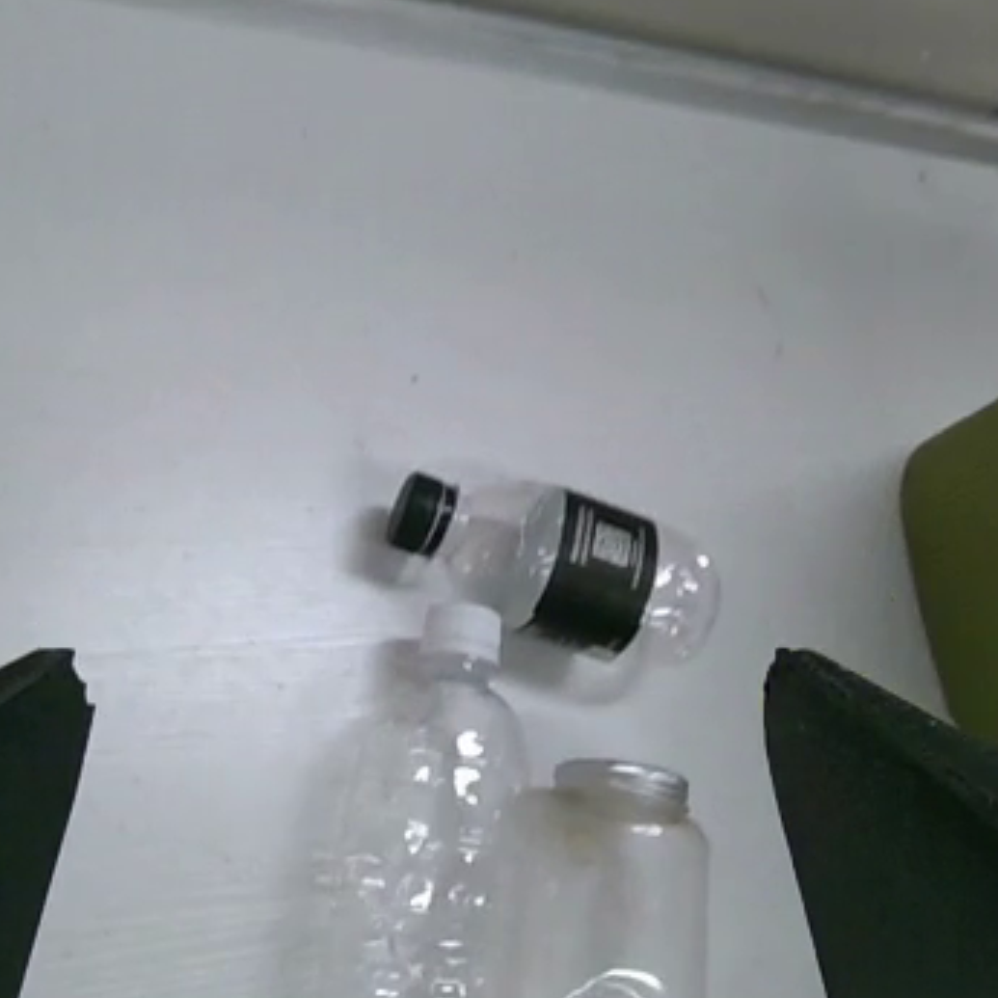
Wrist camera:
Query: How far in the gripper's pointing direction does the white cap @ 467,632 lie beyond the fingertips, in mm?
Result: About 165 millimetres
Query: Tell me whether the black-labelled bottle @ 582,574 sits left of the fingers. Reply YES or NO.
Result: NO
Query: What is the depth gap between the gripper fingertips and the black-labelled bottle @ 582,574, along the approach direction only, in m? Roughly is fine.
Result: About 0.19 metres
